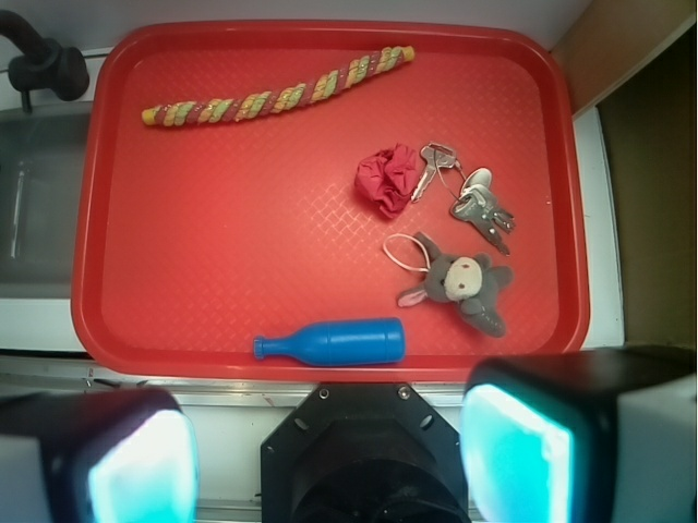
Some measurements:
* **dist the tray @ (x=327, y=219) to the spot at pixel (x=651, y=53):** 261 mm
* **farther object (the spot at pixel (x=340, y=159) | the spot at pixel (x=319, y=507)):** the spot at pixel (x=340, y=159)
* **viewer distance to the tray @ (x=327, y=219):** 295 mm
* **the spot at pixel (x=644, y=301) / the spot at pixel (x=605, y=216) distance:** 80 mm
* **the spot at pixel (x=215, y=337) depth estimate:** 283 mm
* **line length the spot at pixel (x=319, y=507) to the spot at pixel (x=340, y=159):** 247 mm
